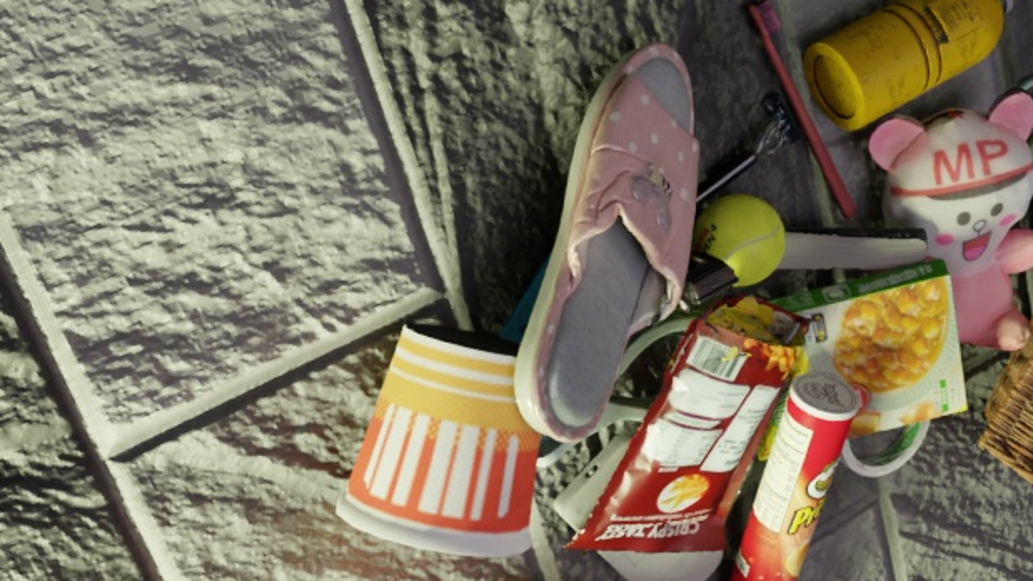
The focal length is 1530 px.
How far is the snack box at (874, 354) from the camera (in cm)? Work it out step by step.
Edge pixels: (857, 277), (902, 451)
Actual span across the line of sight ≈ 13.4 cm
Apparent span = √((902 − 857)² + (451 − 277)²) = 180 px
Depth = focal length × actual span ÷ apparent span = 1530 × 13.4 ÷ 180 = 113.9 cm
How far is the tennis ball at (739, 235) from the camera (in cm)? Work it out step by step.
Edge pixels: (706, 205), (779, 266)
Actual span across the line of sight ≈ 6.7 cm
Apparent span = √((779 − 706)² + (266 − 205)²) = 95 px
Depth = focal length × actual span ÷ apparent span = 1530 × 6.7 ÷ 95 = 107.9 cm
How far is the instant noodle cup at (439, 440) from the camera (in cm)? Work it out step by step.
Edge pixels: (438, 326), (438, 552)
Actual span across the line of sight ≈ 14.4 cm
Apparent span = 552 − 326 = 226 px
Depth = focal length × actual span ÷ apparent span = 1530 × 14.4 ÷ 226 = 97.5 cm
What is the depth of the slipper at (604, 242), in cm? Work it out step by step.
Edge pixels: (672, 48), (564, 441)
Actual span across the line of sight ≈ 26.2 cm
Apparent span = √((672 − 564)² + (441 − 48)²) = 408 px
Depth = focal length × actual span ÷ apparent span = 1530 × 26.2 ÷ 408 = 98.2 cm
